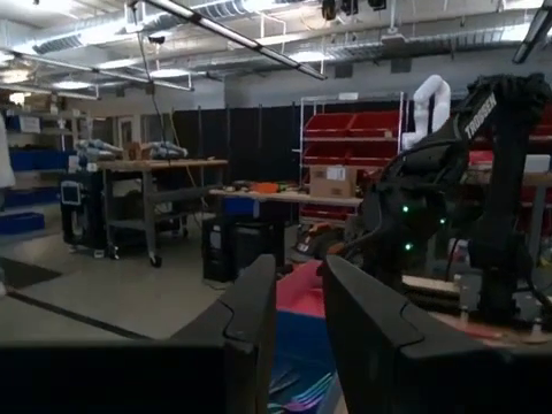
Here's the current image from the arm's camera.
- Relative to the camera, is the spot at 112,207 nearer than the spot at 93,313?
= No
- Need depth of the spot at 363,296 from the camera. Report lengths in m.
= 0.08
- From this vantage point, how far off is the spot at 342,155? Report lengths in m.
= 4.15
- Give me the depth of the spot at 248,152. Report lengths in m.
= 4.59
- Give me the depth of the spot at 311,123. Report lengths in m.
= 4.33
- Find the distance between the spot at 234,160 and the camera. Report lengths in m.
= 4.64
